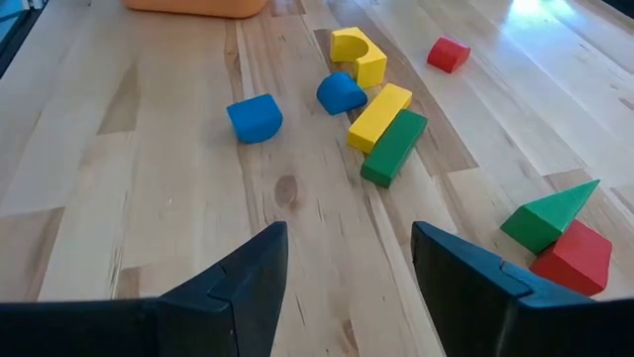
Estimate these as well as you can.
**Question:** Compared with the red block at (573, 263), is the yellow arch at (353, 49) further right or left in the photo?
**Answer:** left

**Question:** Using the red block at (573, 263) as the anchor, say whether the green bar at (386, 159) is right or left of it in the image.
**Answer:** left

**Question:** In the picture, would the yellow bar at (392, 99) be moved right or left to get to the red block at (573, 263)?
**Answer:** right

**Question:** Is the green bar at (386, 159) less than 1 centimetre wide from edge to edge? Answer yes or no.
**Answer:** no

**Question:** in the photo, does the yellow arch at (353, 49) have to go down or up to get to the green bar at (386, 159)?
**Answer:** down

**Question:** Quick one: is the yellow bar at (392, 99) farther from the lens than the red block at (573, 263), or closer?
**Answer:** farther

